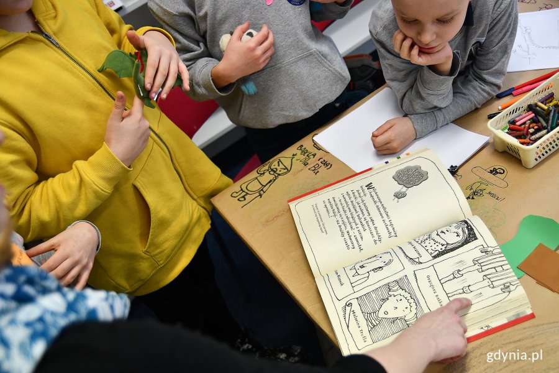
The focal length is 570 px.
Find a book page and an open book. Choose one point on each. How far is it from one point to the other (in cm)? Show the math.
Book page: pixel (423, 287), depth ~ 76.9 cm
Open book: pixel (403, 253), depth ~ 79.9 cm
Offset in the image plane ~ 4.6 cm
Depth offset = 79.9 - 76.9 = 3.0 cm
Distance = sqrt(offset in the image plane**2 + depth offset**2) = sqrt(4.6**2 + 3.0**2) = 5.5 cm
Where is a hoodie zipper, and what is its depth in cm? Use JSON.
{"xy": [105, 90], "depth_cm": 87.1}
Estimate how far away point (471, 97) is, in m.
0.968
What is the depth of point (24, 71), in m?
0.786
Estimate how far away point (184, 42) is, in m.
0.999
